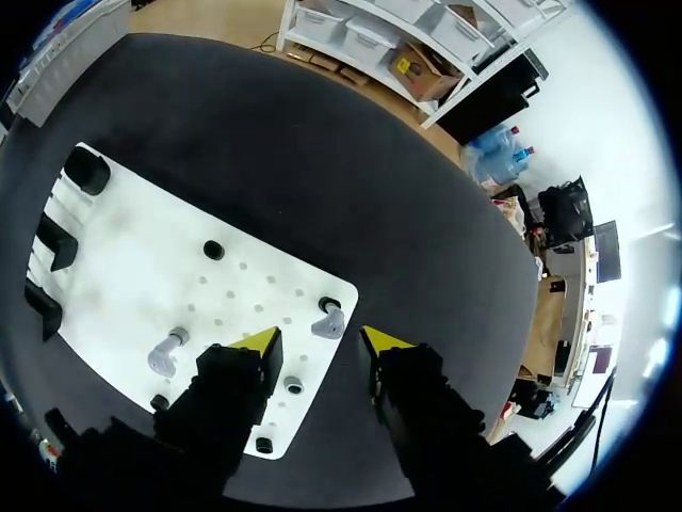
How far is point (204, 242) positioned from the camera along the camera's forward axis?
0.13 m

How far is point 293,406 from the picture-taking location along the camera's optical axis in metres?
0.13

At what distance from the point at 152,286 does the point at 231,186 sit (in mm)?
88

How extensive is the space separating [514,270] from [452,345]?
0.17m

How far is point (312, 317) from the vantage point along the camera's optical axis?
14.3 cm

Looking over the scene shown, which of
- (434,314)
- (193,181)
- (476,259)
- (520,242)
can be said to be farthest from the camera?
(520,242)

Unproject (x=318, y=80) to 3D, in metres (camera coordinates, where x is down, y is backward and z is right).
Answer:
(-0.170, -0.181, -0.010)

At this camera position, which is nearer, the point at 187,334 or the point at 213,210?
the point at 187,334

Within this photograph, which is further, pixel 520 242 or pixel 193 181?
pixel 520 242

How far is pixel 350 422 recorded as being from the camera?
144 mm

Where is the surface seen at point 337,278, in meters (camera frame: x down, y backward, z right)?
(0.020, -0.151, 0.006)

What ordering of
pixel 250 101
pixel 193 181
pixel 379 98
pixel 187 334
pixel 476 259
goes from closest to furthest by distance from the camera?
1. pixel 187 334
2. pixel 193 181
3. pixel 250 101
4. pixel 476 259
5. pixel 379 98

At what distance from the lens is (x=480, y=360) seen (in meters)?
0.20

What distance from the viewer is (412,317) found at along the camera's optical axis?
17.4 cm

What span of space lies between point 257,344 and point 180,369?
8.0 cm

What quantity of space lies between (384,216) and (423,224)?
4.3cm

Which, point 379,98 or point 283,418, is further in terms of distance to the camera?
point 379,98

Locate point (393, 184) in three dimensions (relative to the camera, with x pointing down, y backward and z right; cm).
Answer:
(-5.6, -18.5, 5.7)

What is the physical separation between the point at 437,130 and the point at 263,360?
68.95 inches

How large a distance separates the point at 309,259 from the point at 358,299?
4.6cm

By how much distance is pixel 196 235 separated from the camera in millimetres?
127

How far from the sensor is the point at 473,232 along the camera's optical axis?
8.43 inches

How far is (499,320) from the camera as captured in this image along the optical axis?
0.714 feet
